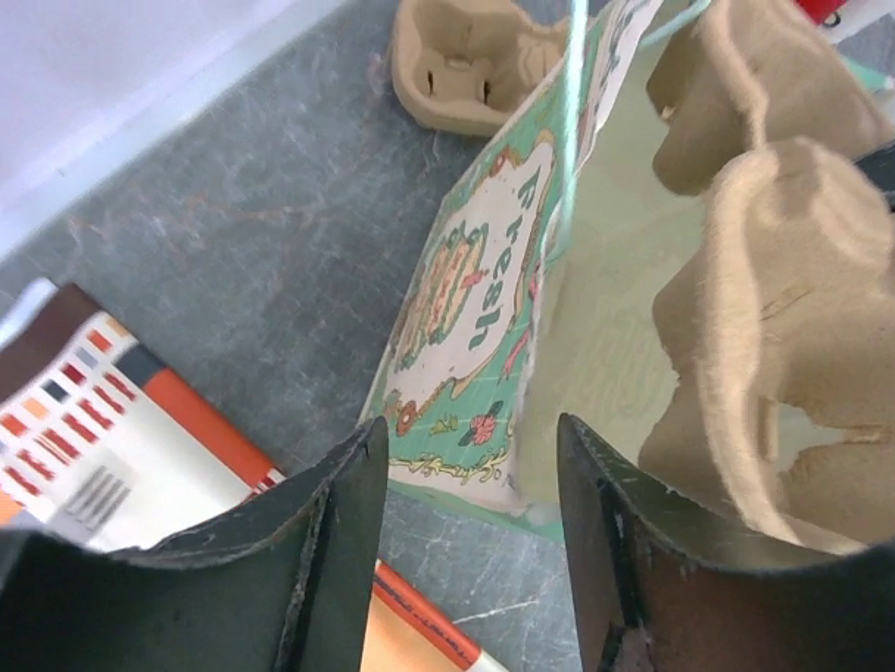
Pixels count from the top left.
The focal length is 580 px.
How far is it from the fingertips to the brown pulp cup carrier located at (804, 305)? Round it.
10cm.
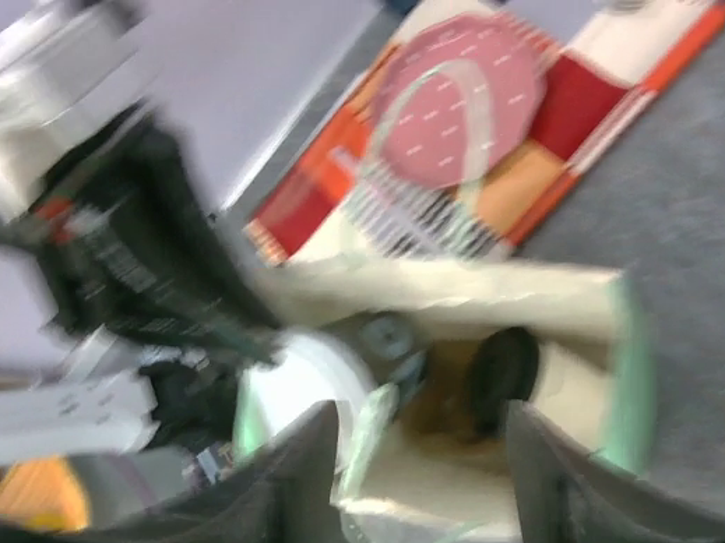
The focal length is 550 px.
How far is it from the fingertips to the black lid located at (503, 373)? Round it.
25cm.
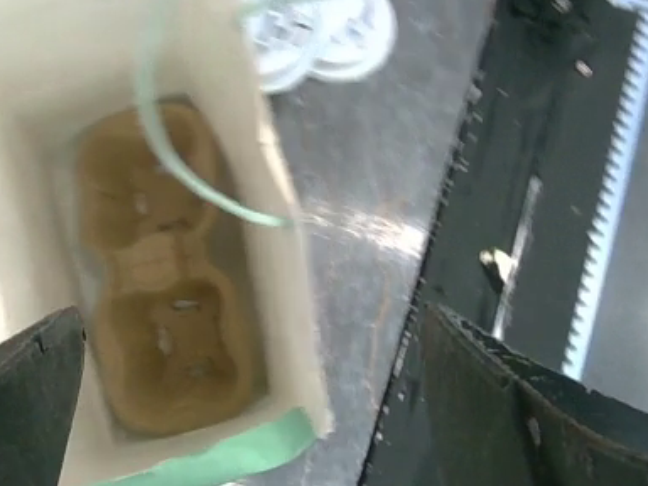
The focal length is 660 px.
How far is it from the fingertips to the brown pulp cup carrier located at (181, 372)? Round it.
32cm.
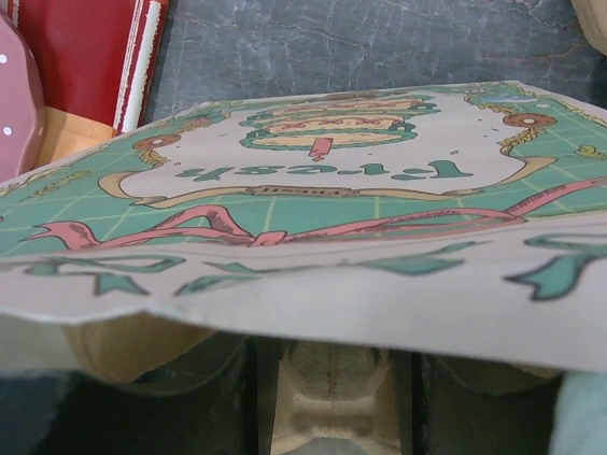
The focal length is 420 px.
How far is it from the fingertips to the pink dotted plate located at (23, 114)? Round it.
31cm.
